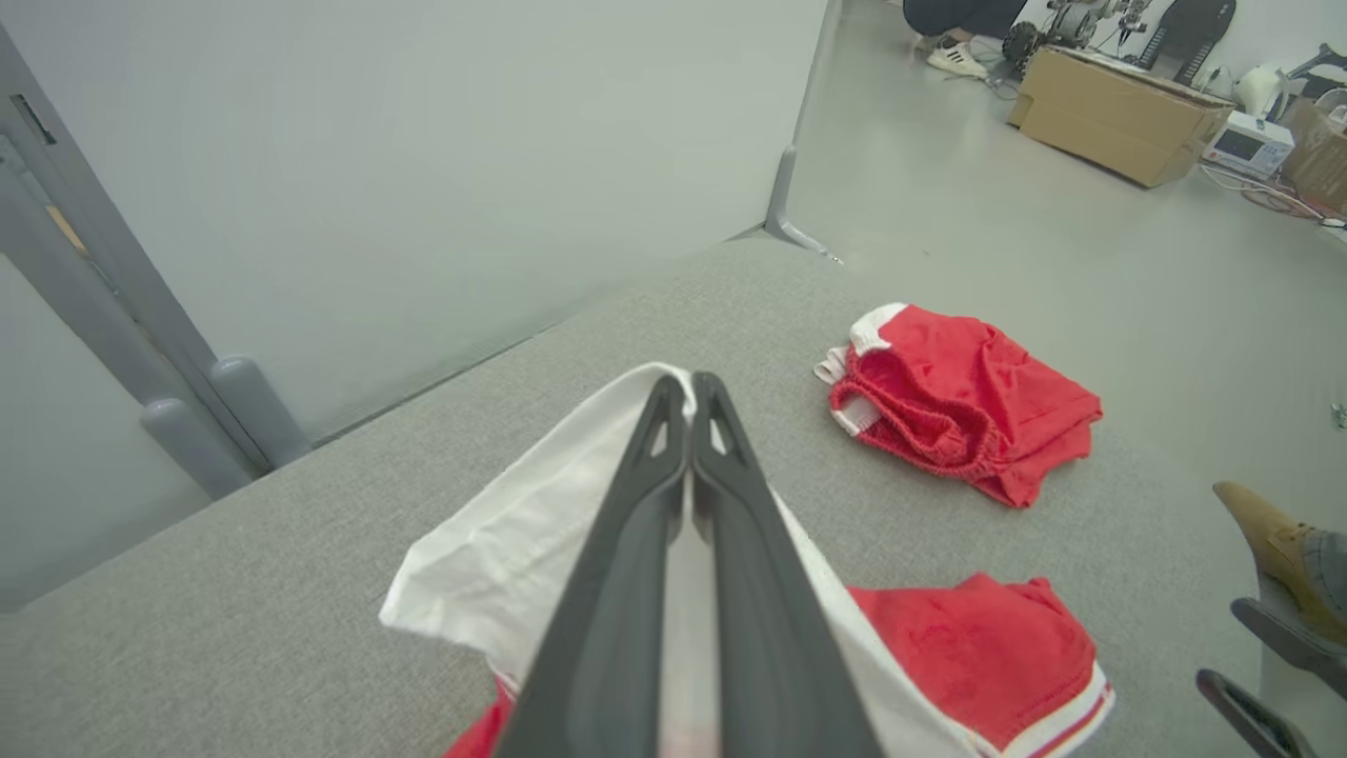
(1) Mirror this picture across its horizontal midline: is the cloth at x=947, y=398 now right or left of centre?
Options: right | left
Solution: right
(2) If someone looks at this photo as it is, which side, right or left, should they search for the cardboard box at x=1110, y=114?
Options: left | right
Solution: right
(3) Suppose the right side of the image were blacked out. Would the cardboard box at x=1110, y=114 be hidden?
Options: yes | no
Solution: yes
